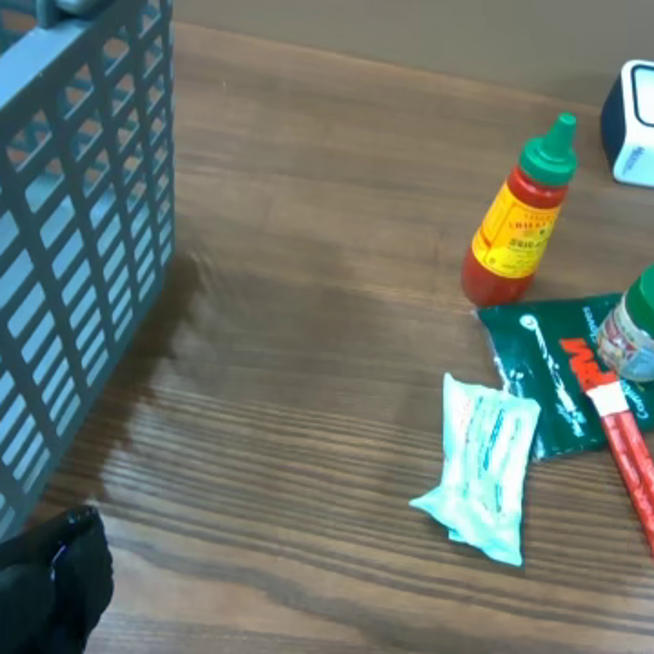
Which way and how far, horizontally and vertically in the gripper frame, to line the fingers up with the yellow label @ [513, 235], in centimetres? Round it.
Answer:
9 cm to the right; 7 cm down
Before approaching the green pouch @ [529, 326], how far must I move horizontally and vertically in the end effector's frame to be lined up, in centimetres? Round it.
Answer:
11 cm to the right; 15 cm down
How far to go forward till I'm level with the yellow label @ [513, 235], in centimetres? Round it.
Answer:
38 cm
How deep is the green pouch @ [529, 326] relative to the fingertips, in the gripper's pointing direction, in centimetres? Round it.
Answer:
38 cm
